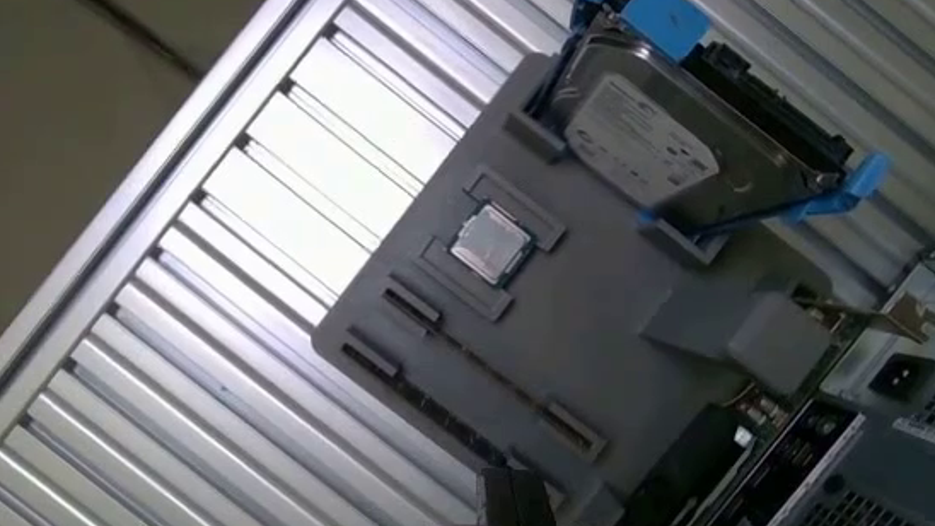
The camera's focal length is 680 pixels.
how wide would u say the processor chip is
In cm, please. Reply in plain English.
3.7 cm wide.

